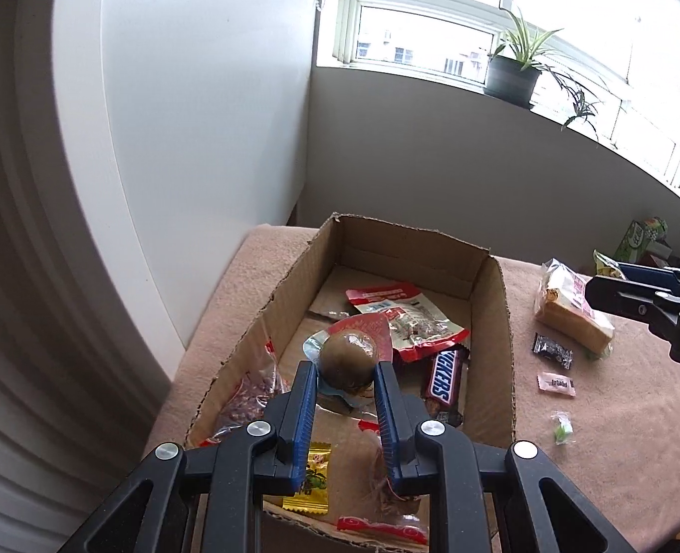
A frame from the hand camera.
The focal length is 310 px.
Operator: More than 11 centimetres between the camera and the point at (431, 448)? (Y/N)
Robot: N
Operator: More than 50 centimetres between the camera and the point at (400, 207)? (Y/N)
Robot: Y
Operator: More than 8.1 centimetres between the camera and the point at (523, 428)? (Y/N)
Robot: Y
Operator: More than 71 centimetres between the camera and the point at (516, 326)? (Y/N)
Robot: N
